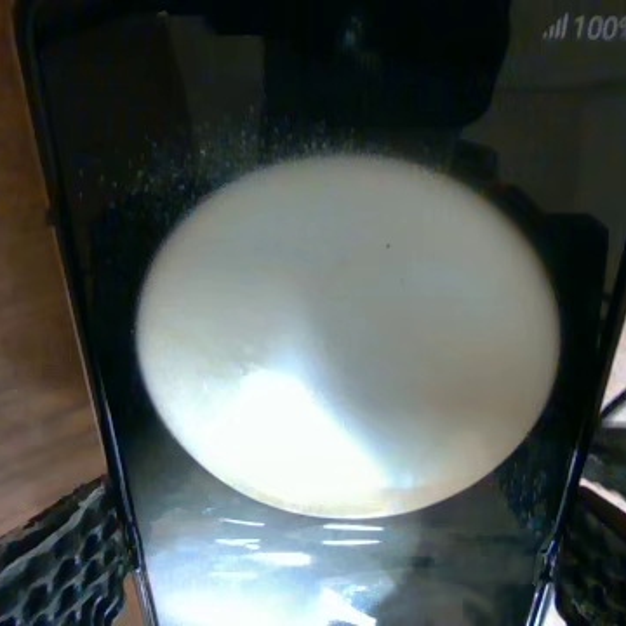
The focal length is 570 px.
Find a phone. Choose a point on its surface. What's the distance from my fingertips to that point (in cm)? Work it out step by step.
Where the fingertips would meet: at (347, 513), depth ≈ 9.5 cm
Phone: at (519, 94), depth ≈ 6.6 cm
Ahead = object depth - fingertip depth = 6.6 - 9.5 = -2.9 cm
Right of the fingertips ≈ 2.0 cm
Down from the fingertips ≈ -5.9 cm
Distance = sqrt(ahead^2 + right^2 + down^2) = sqrt((-2.9)^2 + 2.0^2 + (-5.9)^2) = 6.9 cm
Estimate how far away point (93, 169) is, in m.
0.069
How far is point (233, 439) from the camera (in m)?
0.084
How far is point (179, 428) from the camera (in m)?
0.084
